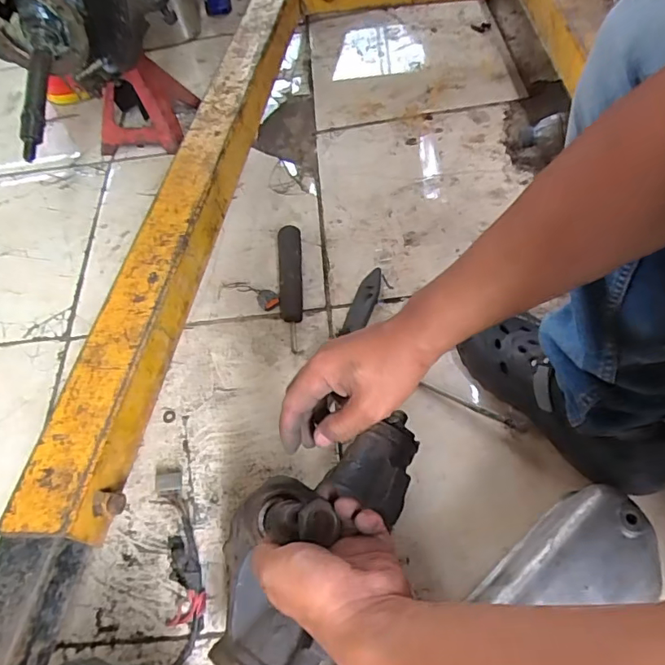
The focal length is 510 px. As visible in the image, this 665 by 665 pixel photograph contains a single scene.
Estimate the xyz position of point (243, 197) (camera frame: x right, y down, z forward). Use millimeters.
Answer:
(-156, -237, 874)

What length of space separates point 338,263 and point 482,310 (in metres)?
0.451

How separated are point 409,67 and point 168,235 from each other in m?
0.663

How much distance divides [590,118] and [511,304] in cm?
17.5

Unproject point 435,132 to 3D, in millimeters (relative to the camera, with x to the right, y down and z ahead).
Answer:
(180, -353, 884)

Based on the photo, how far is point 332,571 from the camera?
1.017ft

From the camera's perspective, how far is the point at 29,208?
870mm

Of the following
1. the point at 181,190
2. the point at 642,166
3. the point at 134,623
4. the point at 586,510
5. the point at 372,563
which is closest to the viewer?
the point at 642,166

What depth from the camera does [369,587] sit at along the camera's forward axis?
0.308 meters

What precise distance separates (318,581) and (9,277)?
2.448 ft

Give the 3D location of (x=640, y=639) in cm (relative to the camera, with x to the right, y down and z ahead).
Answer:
(12.4, 12.4, 21.2)

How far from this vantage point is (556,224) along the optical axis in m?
0.317

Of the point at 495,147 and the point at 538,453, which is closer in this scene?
the point at 538,453

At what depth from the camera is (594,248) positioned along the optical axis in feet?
1.047

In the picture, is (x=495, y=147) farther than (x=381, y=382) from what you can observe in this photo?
Yes

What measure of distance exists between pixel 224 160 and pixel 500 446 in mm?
525

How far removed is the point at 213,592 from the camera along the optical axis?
561 mm

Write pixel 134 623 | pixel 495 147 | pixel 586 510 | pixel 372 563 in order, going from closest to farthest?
1. pixel 372 563
2. pixel 586 510
3. pixel 134 623
4. pixel 495 147

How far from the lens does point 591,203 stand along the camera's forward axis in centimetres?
30.6

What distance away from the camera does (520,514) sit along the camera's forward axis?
575 millimetres

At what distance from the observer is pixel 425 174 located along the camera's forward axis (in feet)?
2.766

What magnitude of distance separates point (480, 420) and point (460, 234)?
0.296m
